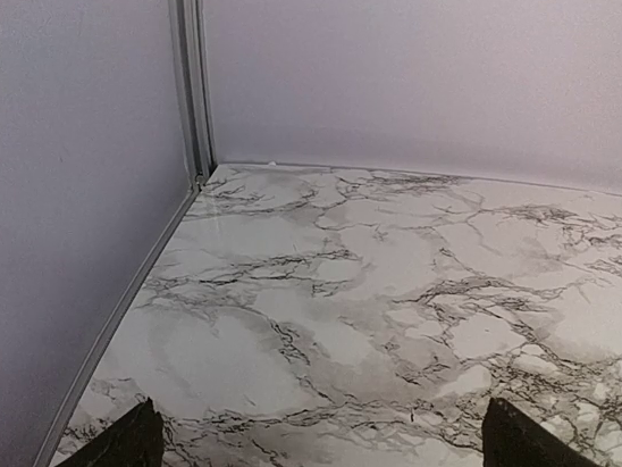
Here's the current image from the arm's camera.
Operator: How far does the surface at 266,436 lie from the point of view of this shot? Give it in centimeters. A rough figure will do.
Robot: The camera is 19 cm from the surface at 266,436.
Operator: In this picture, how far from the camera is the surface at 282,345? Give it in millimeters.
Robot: Around 246 mm.
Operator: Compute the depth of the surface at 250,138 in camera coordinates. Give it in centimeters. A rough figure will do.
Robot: Close to 48 cm.
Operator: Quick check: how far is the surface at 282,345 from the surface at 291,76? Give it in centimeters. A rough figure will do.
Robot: Just about 32 cm.
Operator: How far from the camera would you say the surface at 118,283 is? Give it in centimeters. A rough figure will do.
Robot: About 33 cm.
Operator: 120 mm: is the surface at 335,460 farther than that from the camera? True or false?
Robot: True
